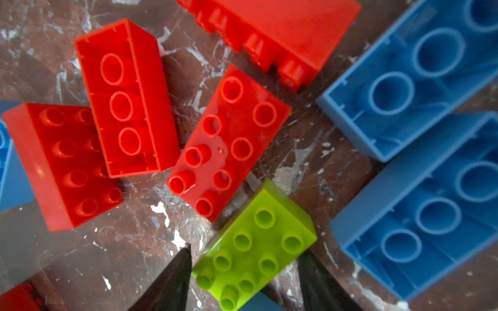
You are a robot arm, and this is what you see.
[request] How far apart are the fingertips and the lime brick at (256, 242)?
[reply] 1.7 cm
